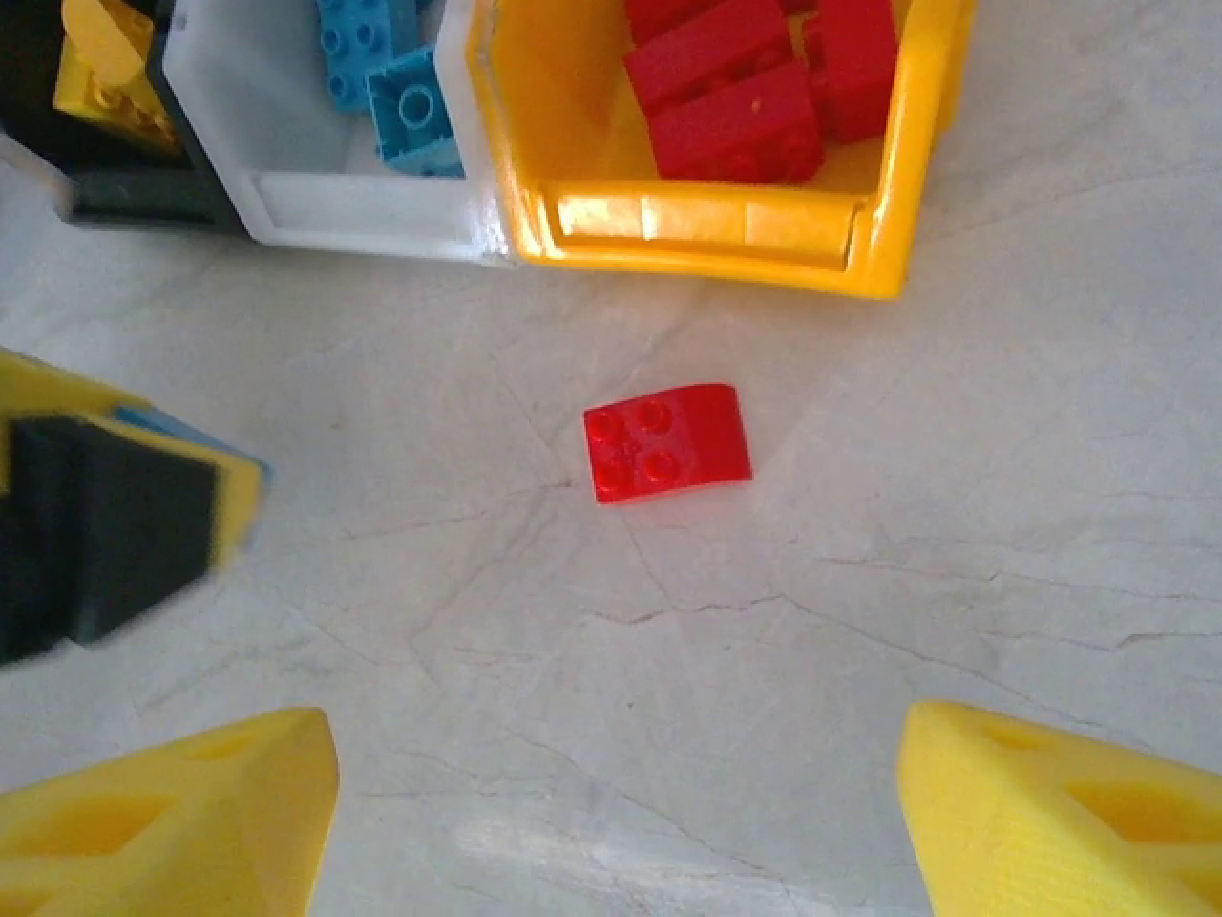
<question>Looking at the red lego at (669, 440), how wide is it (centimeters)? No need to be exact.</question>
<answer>About 3 centimeters.</answer>
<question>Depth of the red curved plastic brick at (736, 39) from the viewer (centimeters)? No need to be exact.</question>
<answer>Depth: 22 centimeters.</answer>
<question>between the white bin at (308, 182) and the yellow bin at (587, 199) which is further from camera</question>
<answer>The white bin, by depth.</answer>
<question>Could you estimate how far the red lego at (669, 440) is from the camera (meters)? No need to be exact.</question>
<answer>Around 0.23 meters.</answer>
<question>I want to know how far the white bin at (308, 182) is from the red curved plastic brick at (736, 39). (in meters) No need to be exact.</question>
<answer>Straight line: 0.15 meters.</answer>
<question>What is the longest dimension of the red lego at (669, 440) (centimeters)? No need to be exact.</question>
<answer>It comes to about 5 centimeters.</answer>
